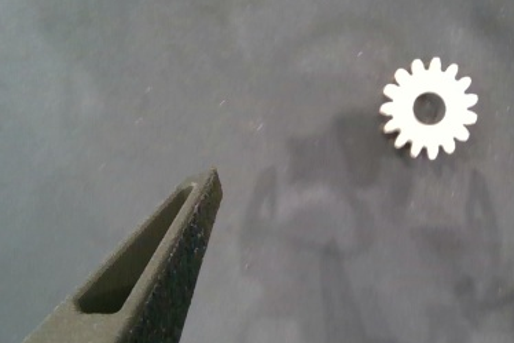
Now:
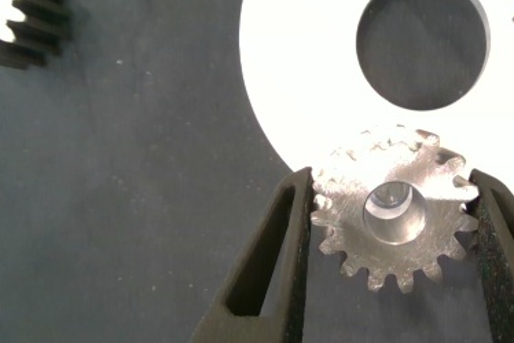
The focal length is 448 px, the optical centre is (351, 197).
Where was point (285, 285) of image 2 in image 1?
on the gripper
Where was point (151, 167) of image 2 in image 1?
out of view
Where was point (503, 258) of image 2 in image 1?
on the gripper
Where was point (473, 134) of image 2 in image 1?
out of view
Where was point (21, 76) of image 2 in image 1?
out of view
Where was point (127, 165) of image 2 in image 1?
out of view
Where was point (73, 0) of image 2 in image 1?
out of view
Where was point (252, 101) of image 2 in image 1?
out of view
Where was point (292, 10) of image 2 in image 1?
out of view
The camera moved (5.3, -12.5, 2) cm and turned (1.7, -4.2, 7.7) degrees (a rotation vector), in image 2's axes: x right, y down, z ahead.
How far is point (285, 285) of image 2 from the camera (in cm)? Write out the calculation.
In image 1: it moves with the camera, so can't triangulate
Depth by eye ≈ 8.3 cm
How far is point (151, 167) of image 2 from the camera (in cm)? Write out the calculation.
In image 1: out of view, so can't triangulate
Depth by eye ≈ 18.4 cm
